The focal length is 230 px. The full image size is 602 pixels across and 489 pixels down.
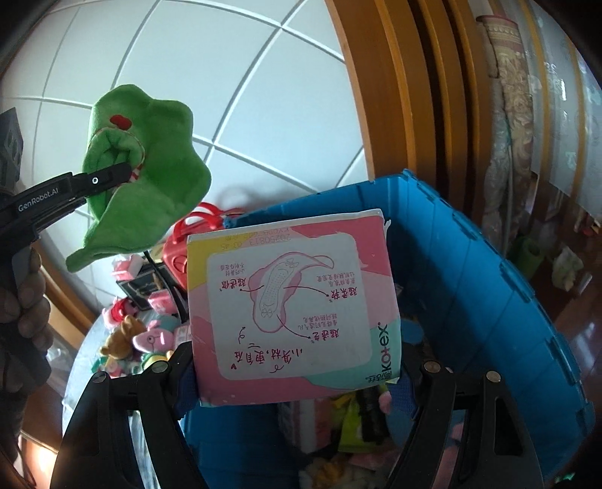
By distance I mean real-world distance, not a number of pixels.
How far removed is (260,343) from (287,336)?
0.010m

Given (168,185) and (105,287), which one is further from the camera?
(105,287)

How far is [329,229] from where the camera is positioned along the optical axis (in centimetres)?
9.2

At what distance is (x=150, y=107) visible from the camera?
0.380ft

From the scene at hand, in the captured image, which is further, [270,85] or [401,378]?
[270,85]

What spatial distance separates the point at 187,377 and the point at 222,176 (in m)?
0.707

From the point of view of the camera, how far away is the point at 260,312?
84 mm

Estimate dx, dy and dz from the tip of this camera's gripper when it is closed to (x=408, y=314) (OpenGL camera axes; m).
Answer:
(0.265, -0.105, -0.379)

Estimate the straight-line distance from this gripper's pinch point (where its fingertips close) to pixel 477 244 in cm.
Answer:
28.0

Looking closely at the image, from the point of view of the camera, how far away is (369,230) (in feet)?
0.299

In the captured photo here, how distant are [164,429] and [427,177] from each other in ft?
2.531

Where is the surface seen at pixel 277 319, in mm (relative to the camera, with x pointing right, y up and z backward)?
(-8, -23, -83)

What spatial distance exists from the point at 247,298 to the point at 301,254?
27 mm

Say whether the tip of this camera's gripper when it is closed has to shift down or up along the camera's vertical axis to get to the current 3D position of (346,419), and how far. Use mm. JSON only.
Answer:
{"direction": "down", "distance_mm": 212}

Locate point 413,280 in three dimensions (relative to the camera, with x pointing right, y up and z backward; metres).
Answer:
(0.268, -0.057, -0.495)

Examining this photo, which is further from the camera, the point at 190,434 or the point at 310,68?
the point at 310,68

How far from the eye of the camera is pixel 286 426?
11.52 inches

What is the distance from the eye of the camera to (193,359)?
0.263 ft

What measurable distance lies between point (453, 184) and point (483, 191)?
0.602ft

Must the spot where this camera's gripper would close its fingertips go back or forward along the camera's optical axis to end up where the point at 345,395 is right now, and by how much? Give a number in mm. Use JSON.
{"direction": "forward", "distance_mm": 192}

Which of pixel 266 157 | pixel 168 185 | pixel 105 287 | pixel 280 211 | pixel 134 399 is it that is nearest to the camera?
pixel 134 399

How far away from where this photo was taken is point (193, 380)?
7.7cm

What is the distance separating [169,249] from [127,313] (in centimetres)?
39.5

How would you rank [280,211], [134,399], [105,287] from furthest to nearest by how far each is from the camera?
[105,287] → [280,211] → [134,399]

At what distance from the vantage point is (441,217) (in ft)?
1.102

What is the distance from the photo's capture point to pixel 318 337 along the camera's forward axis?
81 millimetres

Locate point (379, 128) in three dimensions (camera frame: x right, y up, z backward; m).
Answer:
(0.224, 0.353, -0.543)
